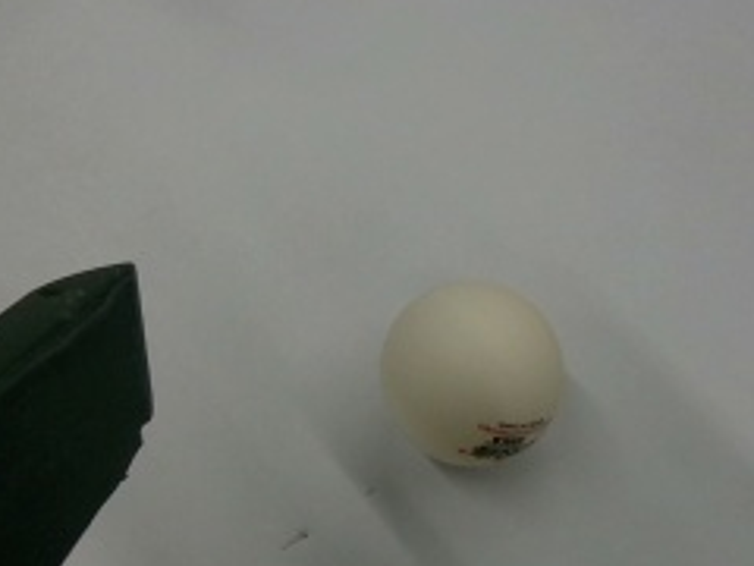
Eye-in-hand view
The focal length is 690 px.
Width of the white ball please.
3.7 centimeters
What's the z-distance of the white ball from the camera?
13.5 centimeters
